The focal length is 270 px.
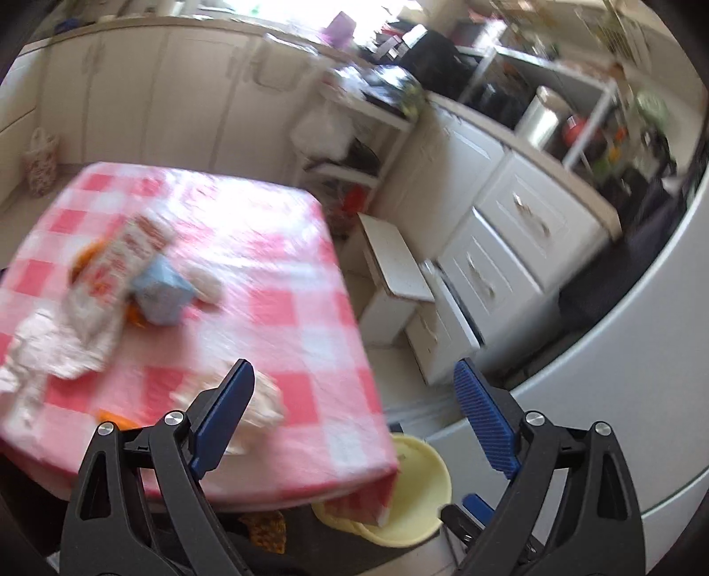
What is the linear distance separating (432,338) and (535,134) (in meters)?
0.830

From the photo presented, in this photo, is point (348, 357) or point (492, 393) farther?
point (348, 357)

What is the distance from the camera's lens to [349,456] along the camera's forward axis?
0.214m

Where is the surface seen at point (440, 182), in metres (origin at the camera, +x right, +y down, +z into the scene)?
(0.301, -0.361, 0.851)

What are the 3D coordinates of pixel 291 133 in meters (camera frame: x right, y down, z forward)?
(-0.237, -0.603, 0.927)

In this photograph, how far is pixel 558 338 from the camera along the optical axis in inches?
33.37

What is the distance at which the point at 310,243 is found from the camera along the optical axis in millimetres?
416

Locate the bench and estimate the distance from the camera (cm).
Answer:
(397,260), 84.2 cm

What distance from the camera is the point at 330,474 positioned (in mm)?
194

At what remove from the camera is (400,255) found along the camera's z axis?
86.7cm

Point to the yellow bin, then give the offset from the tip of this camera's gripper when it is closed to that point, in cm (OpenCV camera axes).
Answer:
(416, 496), offset (13.2, 39.3, 30.0)

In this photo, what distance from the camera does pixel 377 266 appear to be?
783mm

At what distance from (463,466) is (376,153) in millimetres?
1261

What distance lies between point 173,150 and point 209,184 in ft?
2.774

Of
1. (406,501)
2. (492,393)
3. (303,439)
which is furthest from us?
(406,501)

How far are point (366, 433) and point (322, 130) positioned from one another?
0.918m

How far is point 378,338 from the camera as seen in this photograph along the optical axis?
896mm

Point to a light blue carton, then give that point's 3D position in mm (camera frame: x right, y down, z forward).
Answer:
[162,292], at (-170, 4, 202)

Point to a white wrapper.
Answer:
[111,275]

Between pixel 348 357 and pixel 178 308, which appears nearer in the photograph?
pixel 178 308

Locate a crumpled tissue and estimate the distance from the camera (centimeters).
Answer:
(265, 403), 18.3 centimeters

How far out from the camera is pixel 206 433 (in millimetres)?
66
